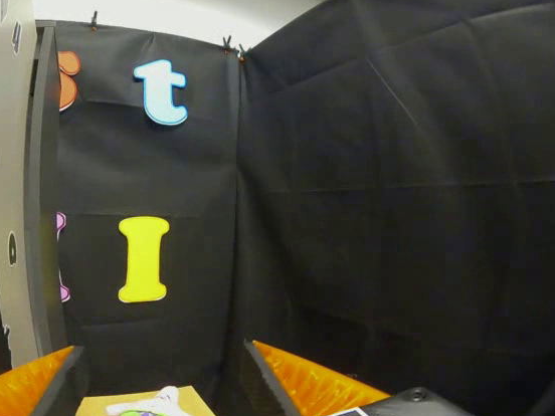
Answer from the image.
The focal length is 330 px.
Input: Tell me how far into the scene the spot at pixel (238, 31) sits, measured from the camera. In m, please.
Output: 1.262 meters.
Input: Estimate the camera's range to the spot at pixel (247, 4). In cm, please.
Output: 132.2 centimeters.
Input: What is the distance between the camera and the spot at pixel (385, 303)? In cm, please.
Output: 67.3 centimeters.
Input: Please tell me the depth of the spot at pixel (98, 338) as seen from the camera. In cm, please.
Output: 80.2 centimeters.
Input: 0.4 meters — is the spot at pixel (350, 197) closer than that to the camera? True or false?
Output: False.
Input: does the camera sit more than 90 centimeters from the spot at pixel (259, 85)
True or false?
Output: True.
